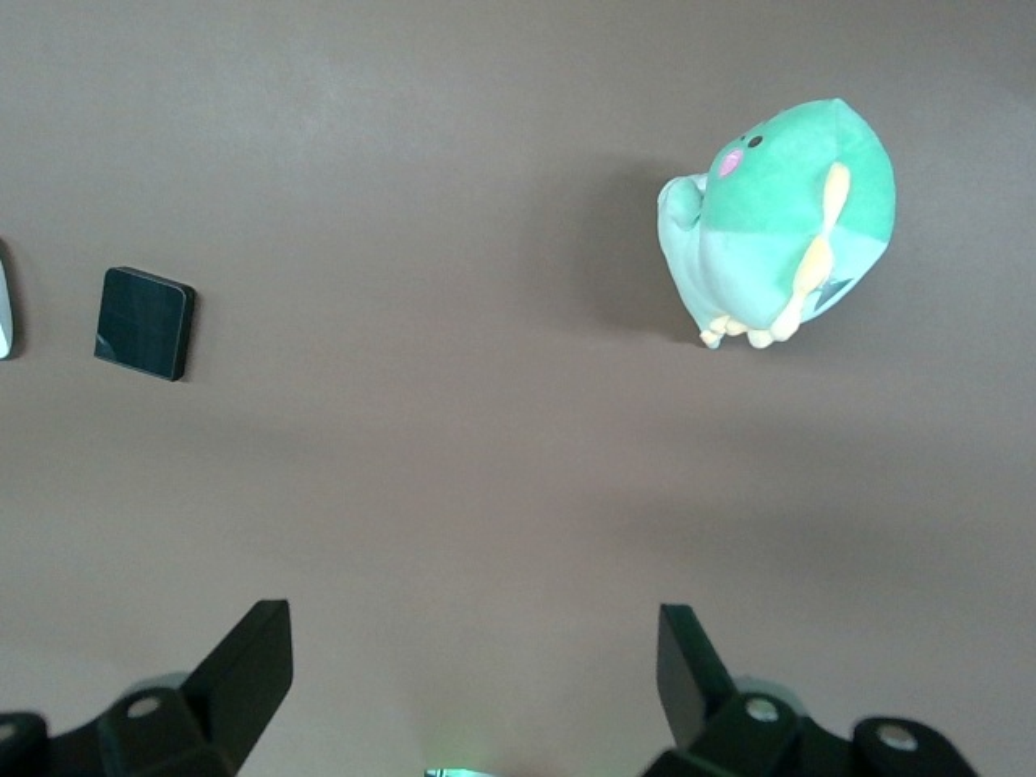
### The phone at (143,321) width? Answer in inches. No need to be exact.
Approximately 3 inches.

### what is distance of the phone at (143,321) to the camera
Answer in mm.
528 millimeters or so.

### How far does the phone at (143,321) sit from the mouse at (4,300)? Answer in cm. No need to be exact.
Straight line: 13 centimeters.

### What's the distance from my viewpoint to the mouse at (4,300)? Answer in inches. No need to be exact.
About 21 inches from the camera.

